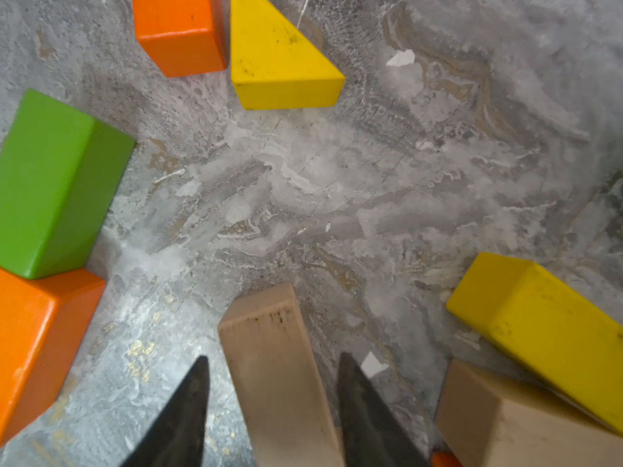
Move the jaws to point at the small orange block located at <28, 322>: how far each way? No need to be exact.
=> Move 0.09 metres to the left and 0.01 metres up.
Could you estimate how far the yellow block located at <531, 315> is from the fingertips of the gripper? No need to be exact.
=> About 0.09 metres from the yellow block located at <531, 315>.
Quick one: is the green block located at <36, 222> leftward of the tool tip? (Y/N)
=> Y
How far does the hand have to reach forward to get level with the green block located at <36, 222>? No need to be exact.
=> Roughly 0.03 metres.
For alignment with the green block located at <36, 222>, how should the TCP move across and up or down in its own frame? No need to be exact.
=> In the end effector's frame, pointing the fingers straight at the green block located at <36, 222> calls for a shift of 0.09 metres to the left and 0.04 metres up.
